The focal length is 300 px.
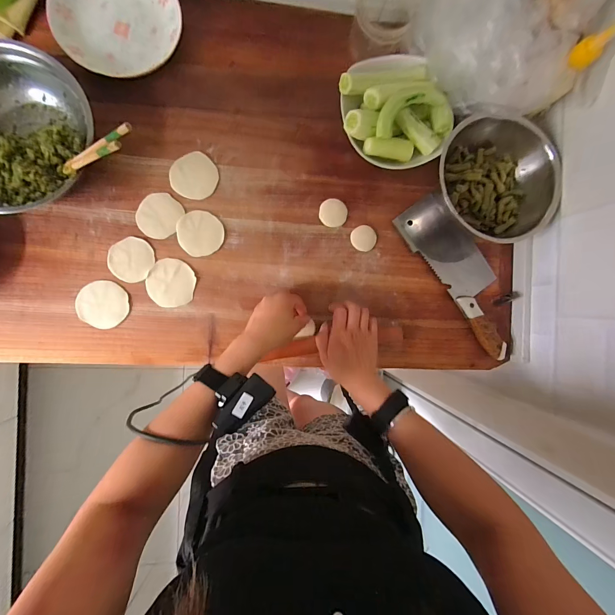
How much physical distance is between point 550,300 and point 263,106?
56.7cm

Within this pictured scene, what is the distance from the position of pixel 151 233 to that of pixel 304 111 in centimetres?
31.8

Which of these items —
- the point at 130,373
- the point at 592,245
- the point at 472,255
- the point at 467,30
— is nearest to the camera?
the point at 467,30

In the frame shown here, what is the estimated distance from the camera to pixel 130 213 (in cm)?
46.7

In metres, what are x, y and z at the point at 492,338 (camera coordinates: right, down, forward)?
(0.321, 0.055, 0.521)

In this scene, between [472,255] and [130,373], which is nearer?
[472,255]

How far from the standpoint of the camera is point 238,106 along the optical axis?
489 millimetres

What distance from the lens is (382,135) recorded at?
43.9 centimetres

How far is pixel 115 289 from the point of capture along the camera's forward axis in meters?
0.466

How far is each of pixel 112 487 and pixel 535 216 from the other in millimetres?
681

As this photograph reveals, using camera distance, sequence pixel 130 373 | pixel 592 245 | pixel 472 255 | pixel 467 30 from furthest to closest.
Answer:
pixel 130 373
pixel 472 255
pixel 592 245
pixel 467 30

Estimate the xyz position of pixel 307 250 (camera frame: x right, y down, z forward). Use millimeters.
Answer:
(0, -96, 501)

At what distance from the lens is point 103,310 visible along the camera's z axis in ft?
1.517

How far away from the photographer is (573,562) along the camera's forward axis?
1.542 ft

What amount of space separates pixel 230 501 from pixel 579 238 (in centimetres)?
60.6

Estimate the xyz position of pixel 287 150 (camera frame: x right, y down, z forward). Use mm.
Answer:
(-33, -258, 494)

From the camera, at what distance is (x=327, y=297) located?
50.7 centimetres

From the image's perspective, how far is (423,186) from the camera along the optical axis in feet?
1.660

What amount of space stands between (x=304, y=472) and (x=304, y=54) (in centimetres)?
63.3

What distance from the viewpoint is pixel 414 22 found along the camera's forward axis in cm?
44.6

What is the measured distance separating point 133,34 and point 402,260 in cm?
54.9

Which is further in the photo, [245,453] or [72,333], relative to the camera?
[72,333]

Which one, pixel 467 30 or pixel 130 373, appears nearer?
pixel 467 30
